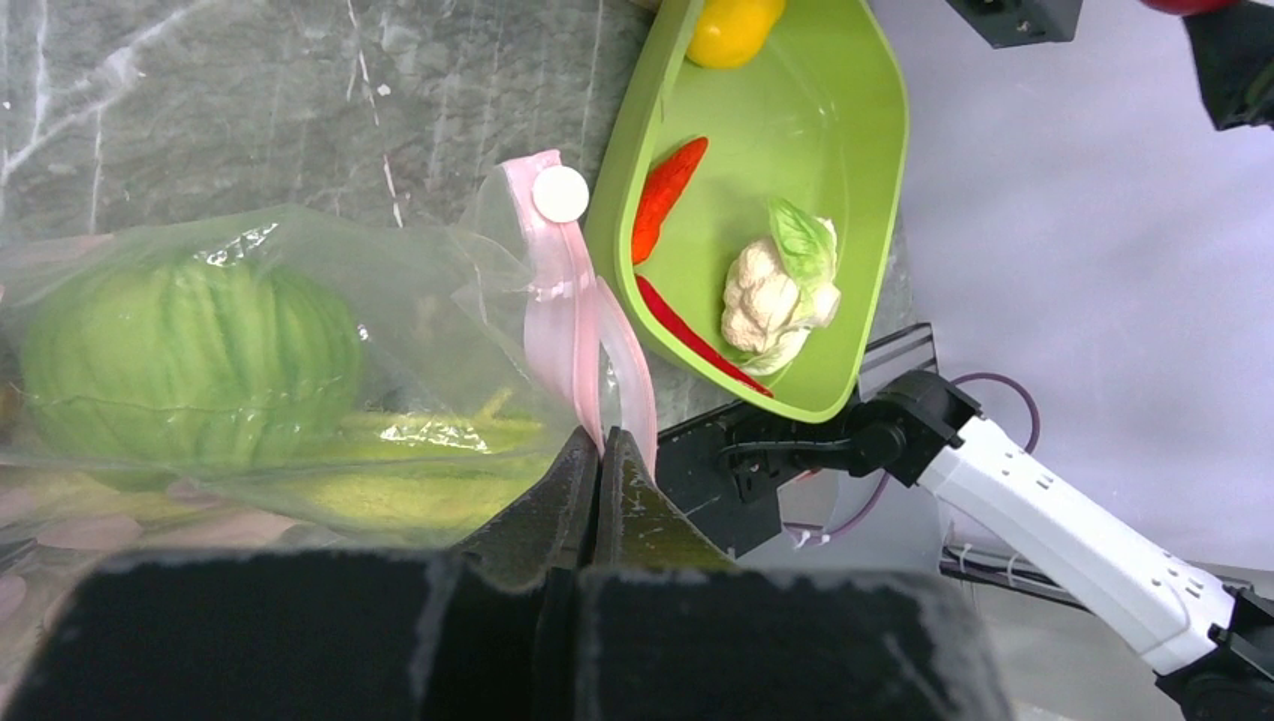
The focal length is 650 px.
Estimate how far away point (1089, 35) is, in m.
0.604
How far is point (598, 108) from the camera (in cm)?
47.4
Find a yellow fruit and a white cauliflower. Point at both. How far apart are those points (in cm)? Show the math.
Yellow fruit: at (718, 48), depth ≈ 48.5 cm
White cauliflower: at (780, 289), depth ≈ 48.1 cm
Difference across the image ≈ 18.7 cm
Depth difference = 48.5 − 48.1 = 0.4 cm
Distance = √(difference across the image² + depth difference²) = √(18.7² + 0.4²) = 18.7 cm
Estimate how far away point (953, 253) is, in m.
0.746
